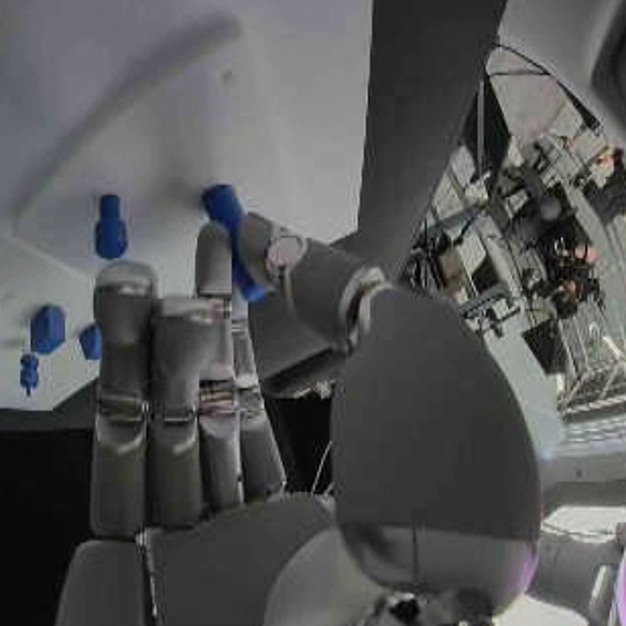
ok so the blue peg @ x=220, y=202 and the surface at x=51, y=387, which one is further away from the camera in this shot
surface at x=51, y=387
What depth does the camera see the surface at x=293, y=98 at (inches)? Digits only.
4.1
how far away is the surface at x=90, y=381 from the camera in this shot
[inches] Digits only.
8.9
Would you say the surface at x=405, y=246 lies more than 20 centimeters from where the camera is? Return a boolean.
true
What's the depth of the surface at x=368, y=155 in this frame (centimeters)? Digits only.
16.1
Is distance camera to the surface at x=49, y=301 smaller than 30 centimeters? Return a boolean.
true
